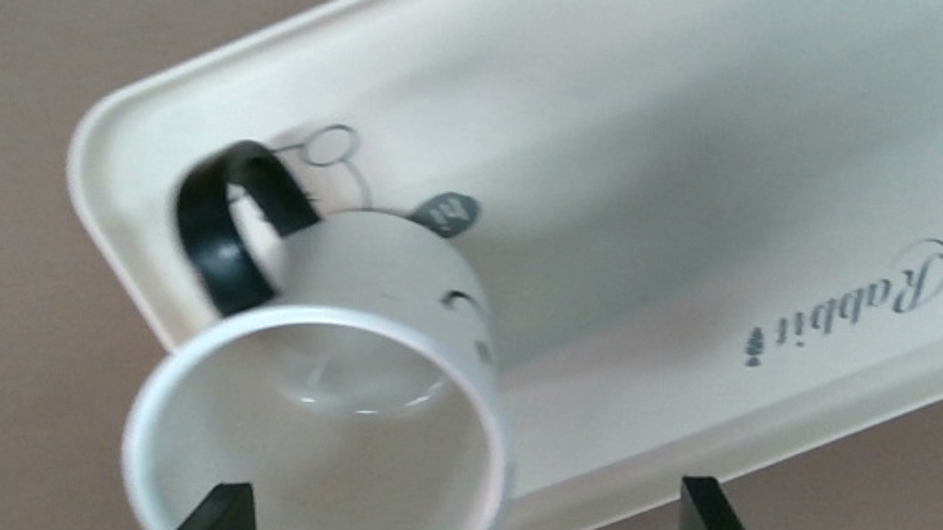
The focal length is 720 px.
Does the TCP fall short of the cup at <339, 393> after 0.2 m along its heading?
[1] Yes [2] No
[2]
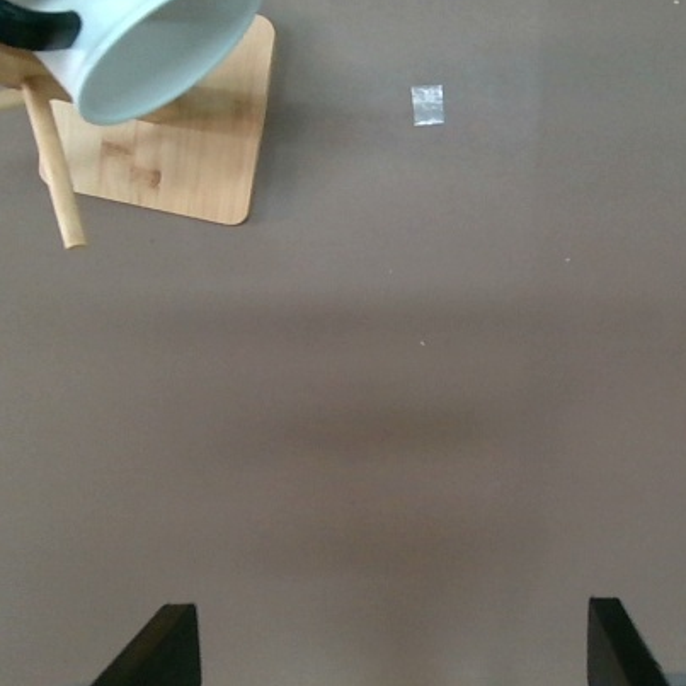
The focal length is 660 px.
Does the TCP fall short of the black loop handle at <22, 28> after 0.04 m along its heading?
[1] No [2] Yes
[2]
